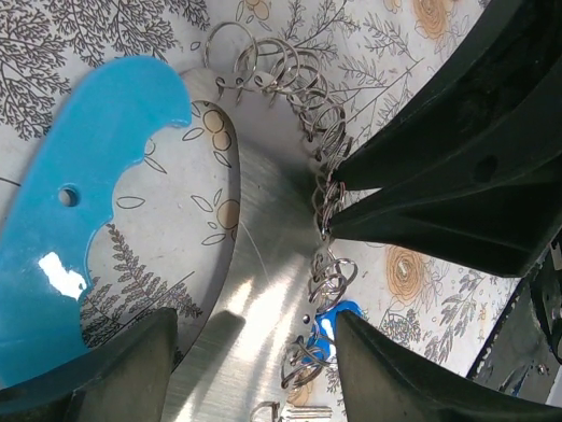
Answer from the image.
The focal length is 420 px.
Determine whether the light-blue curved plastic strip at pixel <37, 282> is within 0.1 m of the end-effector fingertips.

yes

